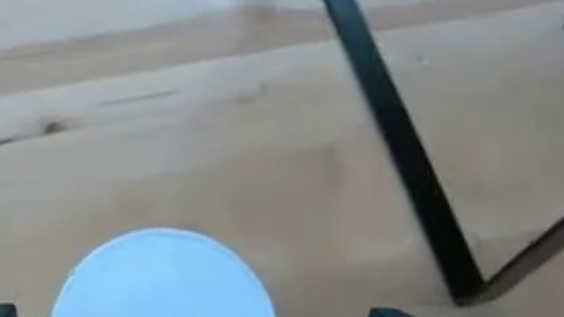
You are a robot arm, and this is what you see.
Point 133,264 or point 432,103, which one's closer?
Point 133,264.
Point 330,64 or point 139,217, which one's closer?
Point 139,217.
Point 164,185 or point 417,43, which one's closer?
Point 164,185.
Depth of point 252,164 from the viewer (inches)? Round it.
About 9 inches.
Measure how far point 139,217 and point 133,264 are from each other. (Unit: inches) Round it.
About 3 inches.
